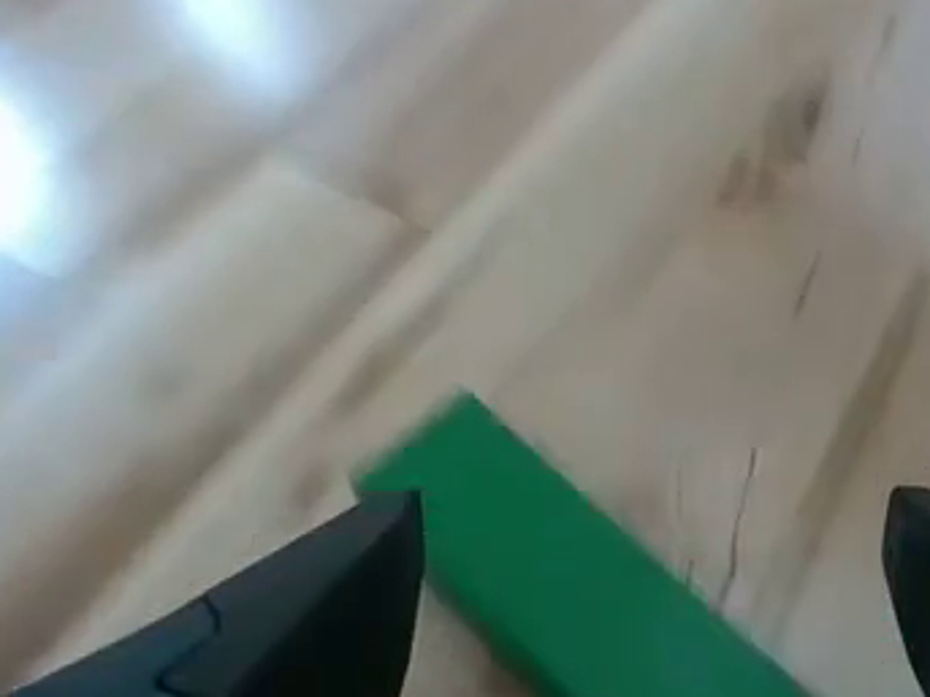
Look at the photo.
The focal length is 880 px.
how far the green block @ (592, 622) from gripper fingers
I'd put it at 22 millimeters.
